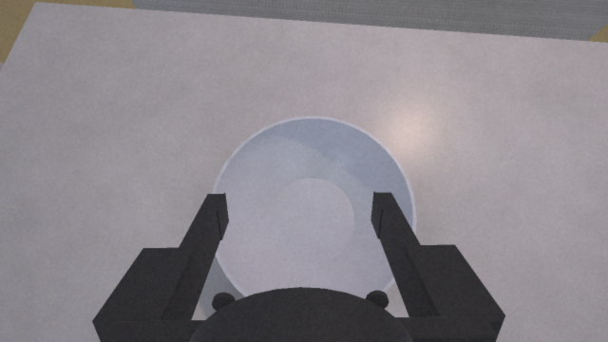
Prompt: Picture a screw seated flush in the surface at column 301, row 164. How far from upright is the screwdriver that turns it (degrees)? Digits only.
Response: 40

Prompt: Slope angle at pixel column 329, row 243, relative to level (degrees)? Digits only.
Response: 0

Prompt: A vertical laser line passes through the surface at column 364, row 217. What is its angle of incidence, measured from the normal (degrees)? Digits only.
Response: 38

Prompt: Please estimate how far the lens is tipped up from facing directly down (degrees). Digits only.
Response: 19

